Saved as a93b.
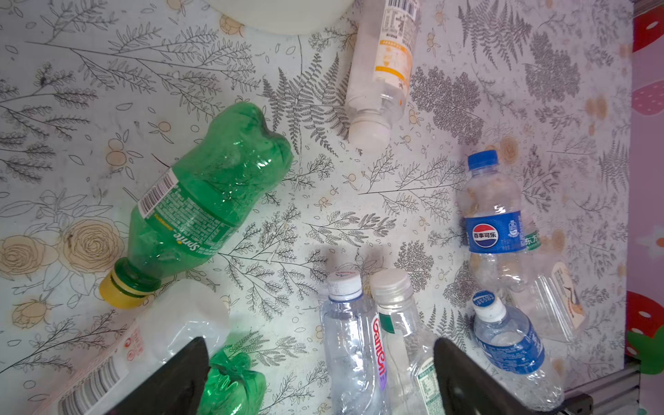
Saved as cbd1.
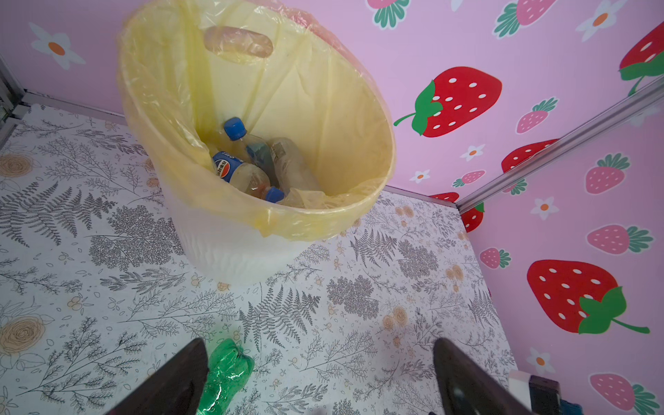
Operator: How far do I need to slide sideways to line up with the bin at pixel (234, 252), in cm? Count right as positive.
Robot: -9.5
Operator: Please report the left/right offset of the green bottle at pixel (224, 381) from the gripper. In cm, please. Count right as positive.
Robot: -12.5
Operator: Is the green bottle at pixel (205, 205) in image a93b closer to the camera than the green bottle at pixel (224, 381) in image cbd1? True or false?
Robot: True.
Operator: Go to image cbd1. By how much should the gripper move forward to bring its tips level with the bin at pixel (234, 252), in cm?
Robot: 15.4
